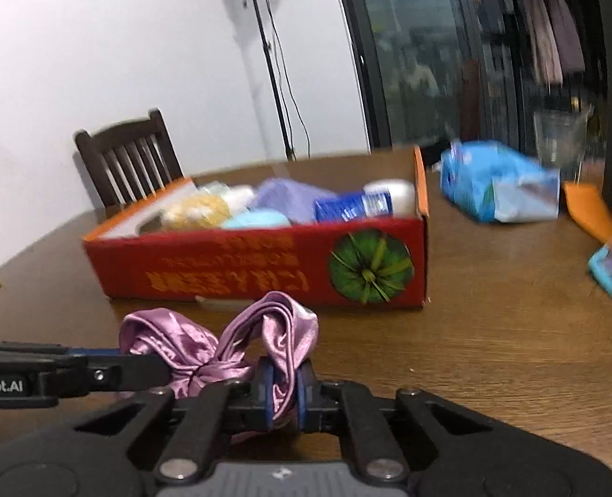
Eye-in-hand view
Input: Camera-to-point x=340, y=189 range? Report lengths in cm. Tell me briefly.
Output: I'd say 43.9 centimeters.
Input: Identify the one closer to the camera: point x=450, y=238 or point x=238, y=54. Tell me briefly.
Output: Going with point x=450, y=238.
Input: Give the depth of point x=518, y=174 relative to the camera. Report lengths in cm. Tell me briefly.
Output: I'd say 31.6 centimeters.
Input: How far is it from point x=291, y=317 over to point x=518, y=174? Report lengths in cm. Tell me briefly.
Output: That's roughly 31.2 centimeters.
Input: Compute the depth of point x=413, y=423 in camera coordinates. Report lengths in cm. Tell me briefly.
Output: Close to 7.3 centimeters.
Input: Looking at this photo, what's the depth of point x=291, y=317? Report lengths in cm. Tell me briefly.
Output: It's roughly 13.3 centimeters from the lens.
